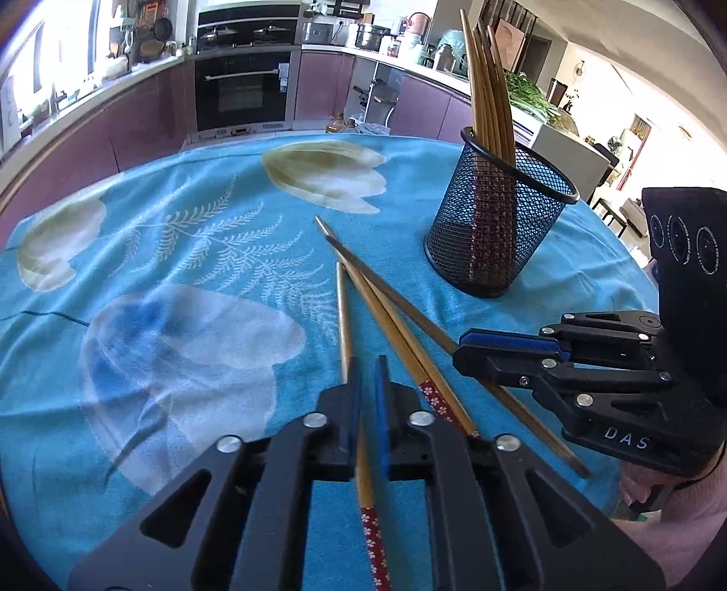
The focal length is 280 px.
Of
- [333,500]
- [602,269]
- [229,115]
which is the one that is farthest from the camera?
[229,115]

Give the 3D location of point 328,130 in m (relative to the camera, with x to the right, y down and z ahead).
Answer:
(-0.256, -1.098, 1.649)

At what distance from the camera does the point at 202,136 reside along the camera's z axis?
5.792 ft

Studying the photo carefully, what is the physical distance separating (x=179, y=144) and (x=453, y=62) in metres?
1.944

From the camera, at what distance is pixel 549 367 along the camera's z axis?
0.099 meters

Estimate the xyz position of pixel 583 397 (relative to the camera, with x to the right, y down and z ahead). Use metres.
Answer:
(0.081, 0.038, 0.076)

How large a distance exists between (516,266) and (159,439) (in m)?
0.245

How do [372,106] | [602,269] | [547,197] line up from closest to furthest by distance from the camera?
[547,197] < [602,269] < [372,106]

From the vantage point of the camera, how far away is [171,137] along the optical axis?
1.359 metres

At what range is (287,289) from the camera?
0.168 m

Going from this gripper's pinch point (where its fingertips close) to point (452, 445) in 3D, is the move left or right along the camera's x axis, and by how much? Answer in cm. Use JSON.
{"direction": "right", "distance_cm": 2.4}

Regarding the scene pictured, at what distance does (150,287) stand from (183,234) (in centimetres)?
5.2

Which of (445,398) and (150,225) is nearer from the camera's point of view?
(445,398)

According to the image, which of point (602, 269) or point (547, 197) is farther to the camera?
point (602, 269)

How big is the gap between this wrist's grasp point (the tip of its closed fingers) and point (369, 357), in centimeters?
2.1

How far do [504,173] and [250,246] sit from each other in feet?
0.556

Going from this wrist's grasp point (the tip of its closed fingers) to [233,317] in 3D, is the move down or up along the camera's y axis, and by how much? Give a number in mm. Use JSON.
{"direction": "up", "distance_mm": 21}

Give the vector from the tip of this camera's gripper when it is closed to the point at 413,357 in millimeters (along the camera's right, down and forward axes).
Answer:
(26, 1, 22)

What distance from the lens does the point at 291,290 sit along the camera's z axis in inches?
6.63

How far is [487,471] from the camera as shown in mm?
63

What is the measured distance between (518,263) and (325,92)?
243.8 centimetres

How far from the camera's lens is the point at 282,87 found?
5.670 feet

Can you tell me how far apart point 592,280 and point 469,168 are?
0.754ft

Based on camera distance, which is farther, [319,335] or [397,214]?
[397,214]

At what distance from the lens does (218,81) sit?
1.454m

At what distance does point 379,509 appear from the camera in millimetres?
100

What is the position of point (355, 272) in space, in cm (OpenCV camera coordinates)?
(-0.7, -1.4, 18.5)
